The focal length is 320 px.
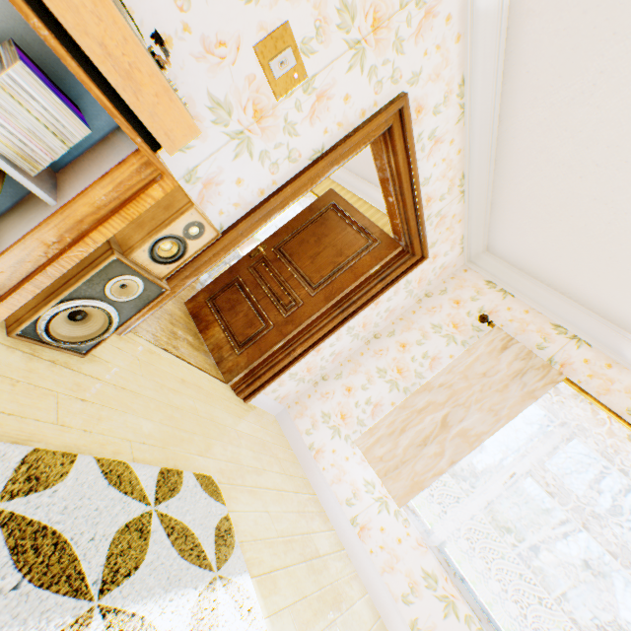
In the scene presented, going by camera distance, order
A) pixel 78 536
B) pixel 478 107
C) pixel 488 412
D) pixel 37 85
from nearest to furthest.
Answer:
1. pixel 37 85
2. pixel 78 536
3. pixel 478 107
4. pixel 488 412

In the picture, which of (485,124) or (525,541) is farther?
(525,541)

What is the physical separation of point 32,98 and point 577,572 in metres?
73.5

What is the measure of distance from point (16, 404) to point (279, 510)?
181cm

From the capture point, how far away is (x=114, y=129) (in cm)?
125

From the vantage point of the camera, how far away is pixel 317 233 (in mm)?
3590

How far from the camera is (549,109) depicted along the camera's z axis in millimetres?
2139

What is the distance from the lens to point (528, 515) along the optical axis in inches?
2151

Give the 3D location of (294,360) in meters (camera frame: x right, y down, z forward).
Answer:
(-0.22, 0.46, 3.25)

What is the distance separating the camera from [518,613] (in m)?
48.8

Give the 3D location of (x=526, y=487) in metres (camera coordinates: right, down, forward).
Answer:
(37.73, 30.69, 56.28)

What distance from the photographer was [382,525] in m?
2.87

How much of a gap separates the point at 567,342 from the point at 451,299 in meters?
1.16

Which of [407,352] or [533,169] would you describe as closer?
[533,169]

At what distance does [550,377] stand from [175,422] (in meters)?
3.13

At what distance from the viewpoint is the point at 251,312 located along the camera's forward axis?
3412mm

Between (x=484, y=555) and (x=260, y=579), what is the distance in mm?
73109

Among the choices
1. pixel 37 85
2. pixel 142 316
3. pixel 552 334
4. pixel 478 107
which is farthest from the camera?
pixel 552 334

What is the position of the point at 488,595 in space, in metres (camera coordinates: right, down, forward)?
(28.40, 46.04, 51.78)

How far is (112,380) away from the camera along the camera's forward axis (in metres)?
1.72

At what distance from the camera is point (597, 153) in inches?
81.4

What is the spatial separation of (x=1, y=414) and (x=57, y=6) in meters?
1.24

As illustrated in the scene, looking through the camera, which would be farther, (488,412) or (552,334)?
(552,334)
